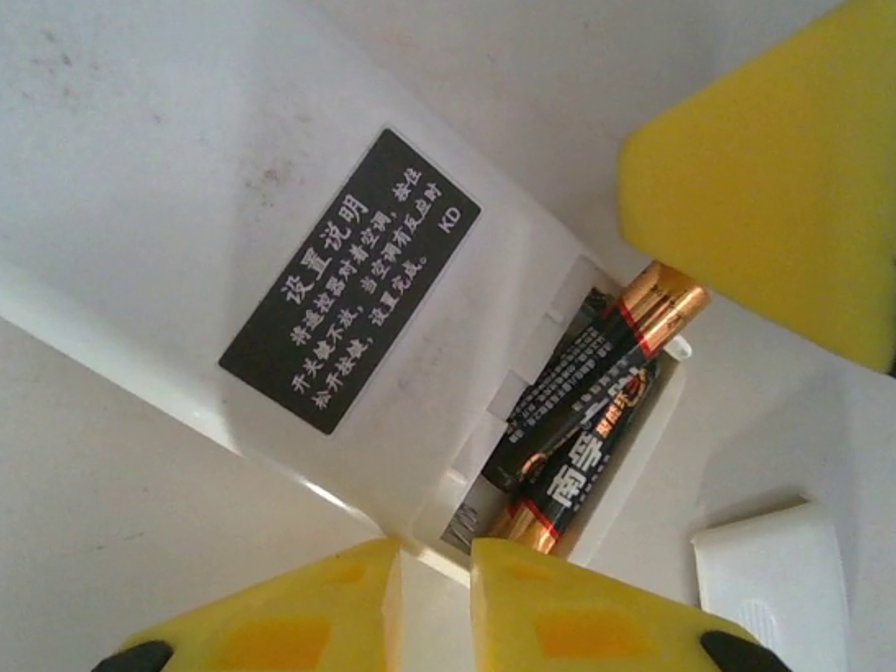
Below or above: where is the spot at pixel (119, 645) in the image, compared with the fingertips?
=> In the image, the spot at pixel (119, 645) is below the fingertips.
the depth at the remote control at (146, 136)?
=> I'd estimate 0.076 m.
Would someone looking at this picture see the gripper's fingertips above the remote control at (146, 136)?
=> No.
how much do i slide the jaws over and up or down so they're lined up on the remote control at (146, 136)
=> Correction is 0.035 m left and 0.060 m up.
